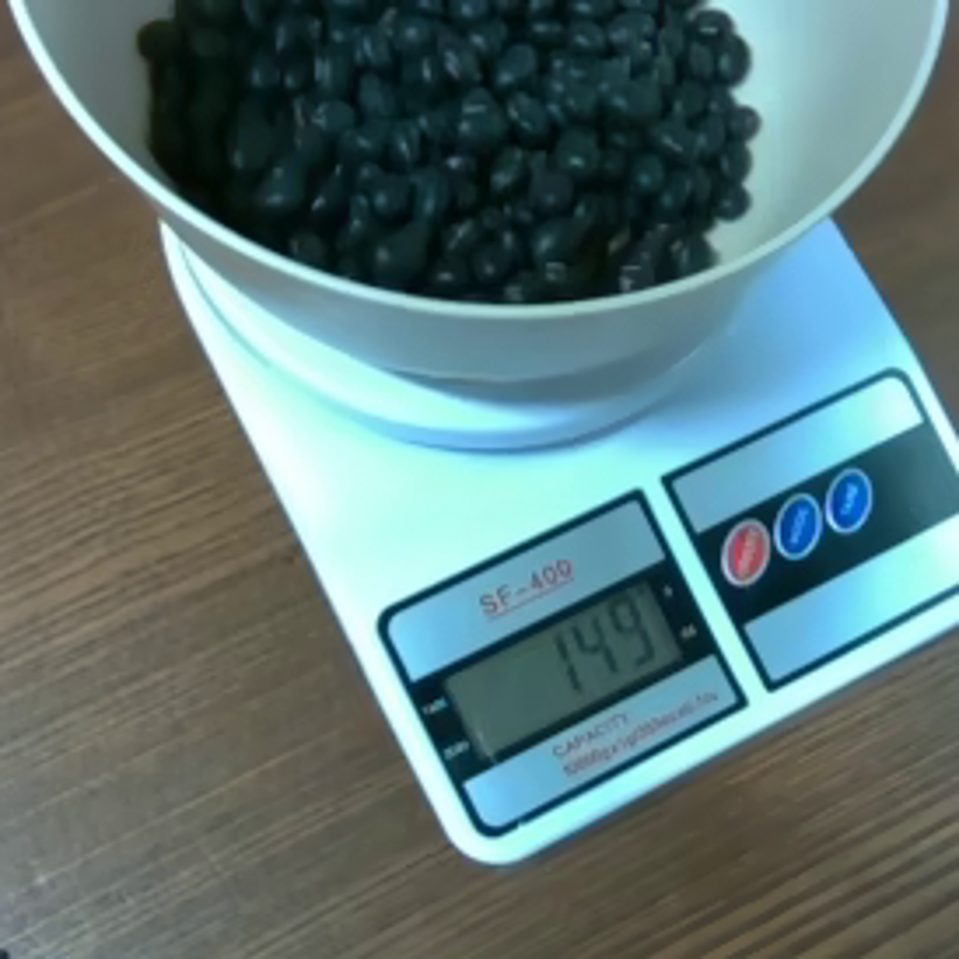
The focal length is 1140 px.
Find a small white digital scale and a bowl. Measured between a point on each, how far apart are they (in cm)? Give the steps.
Small white digital scale: pixel (617, 593), depth ~ 25.7 cm
Bowl: pixel (841, 54), depth ~ 23.3 cm
Gap in the image plane ~ 11.9 cm
Depth gap = 25.7 - 23.3 = 2.4 cm
Total distance = sqrt(gap in the image plane**2 + depth gap**2) = sqrt(11.9**2 + 2.4**2) = 12.1 cm
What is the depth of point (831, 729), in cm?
27.7
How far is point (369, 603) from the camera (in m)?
0.248
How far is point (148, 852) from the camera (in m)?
0.253
